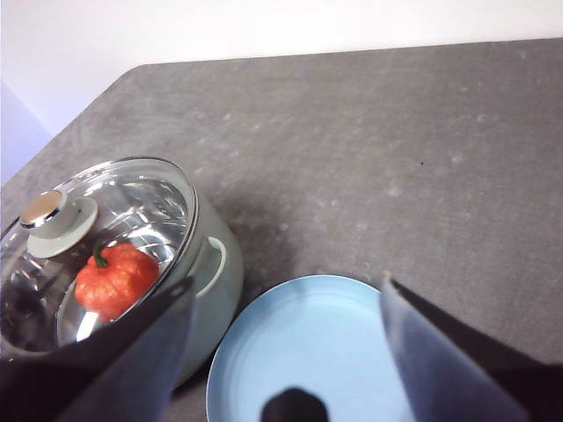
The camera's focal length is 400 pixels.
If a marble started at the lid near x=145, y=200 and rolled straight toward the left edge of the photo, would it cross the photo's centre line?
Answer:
no
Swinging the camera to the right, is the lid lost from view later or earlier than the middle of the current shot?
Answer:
earlier
